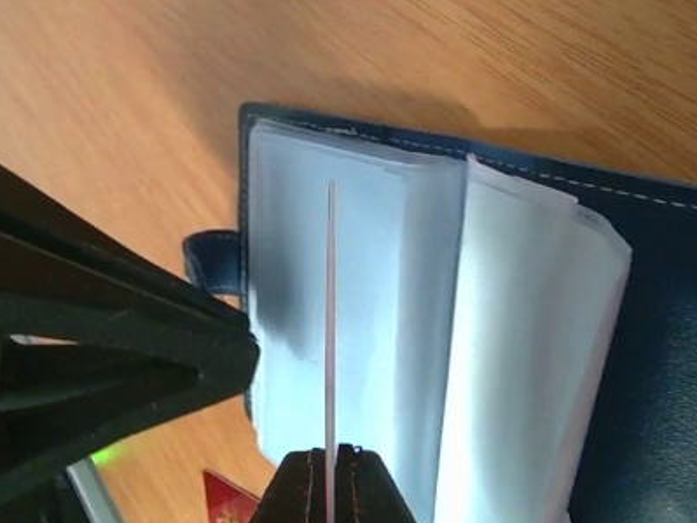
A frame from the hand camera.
The range from the camera to the surface at column 289, row 473 is 8.5 cm.
Straight-line distance, the surface at column 289, row 473 to the surface at column 247, row 452: 16.6 cm.
In the real scene, the surface at column 376, row 427 and the surface at column 140, row 247 are separated by 15.5 cm, point to point.
The surface at column 156, row 125 sits 24.7 cm from the camera.
The camera is separated from the surface at column 399, row 401 by 15.4 cm.
Of the surface at column 247, row 452 and the surface at column 376, row 427, the shallower in depth is the surface at column 376, row 427.
The surface at column 329, row 9 is at a depth of 16.7 cm.
